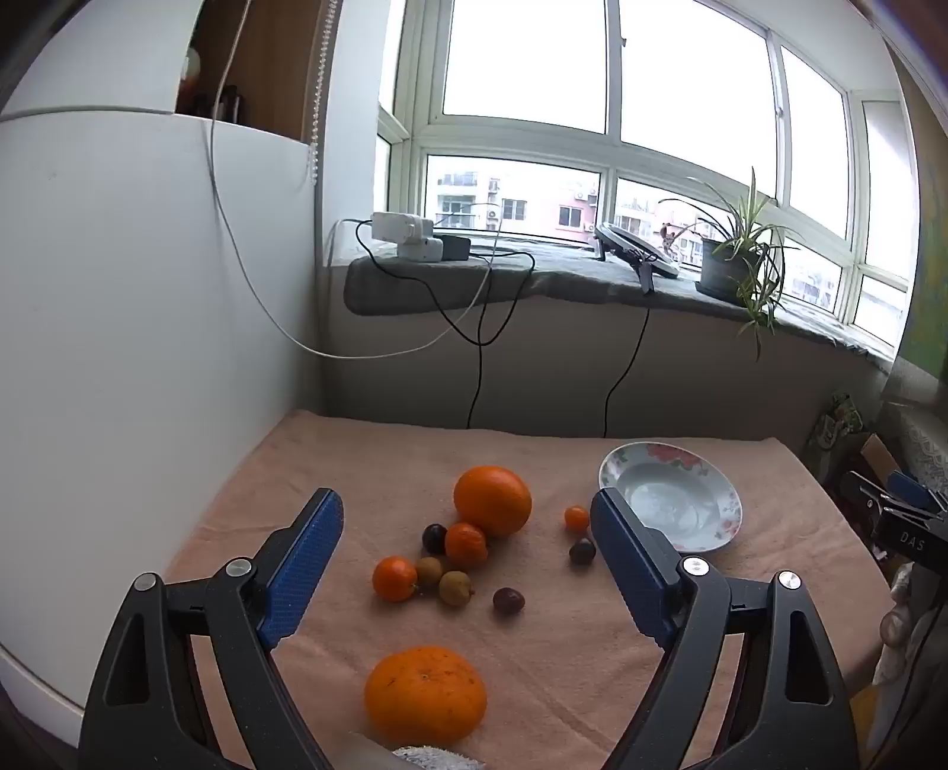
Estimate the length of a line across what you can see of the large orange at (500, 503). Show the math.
Real span ≈ 7.1 cm
Endpoints: (458, 480), (527, 518)
Apparent span = √((527 - 458)² + (518 - 480)²) = 79 px
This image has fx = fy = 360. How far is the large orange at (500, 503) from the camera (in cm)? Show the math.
Distance = focal length × real span / apparent span = 360 × 7.1 / 79 = 32.4 cm
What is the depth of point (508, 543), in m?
0.32
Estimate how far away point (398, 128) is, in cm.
86.0
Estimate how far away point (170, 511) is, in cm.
23.6
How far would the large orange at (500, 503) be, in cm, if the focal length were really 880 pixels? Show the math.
Distance = focal length × real span / apparent span = 880 × 7.1 / 79 = 79.1 cm
